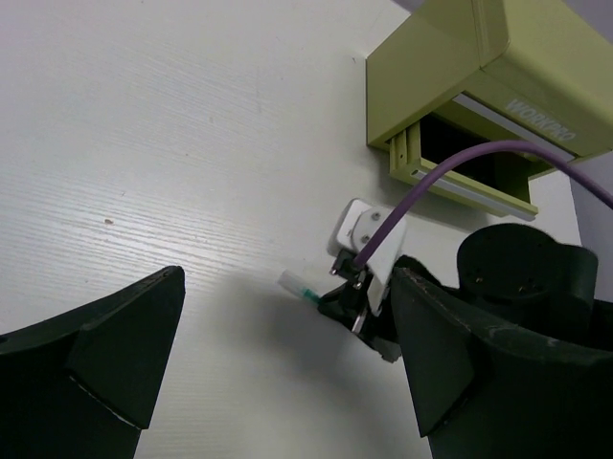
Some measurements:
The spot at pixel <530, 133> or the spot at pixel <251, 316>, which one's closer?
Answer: Pretty sure it's the spot at pixel <251, 316>.
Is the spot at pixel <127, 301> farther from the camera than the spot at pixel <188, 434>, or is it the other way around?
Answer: The spot at pixel <188, 434> is the more distant one.
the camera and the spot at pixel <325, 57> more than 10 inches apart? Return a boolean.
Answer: True
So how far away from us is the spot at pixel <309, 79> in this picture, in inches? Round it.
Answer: Estimated at 19 inches.
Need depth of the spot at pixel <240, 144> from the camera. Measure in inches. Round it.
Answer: Roughly 16 inches from the viewpoint.
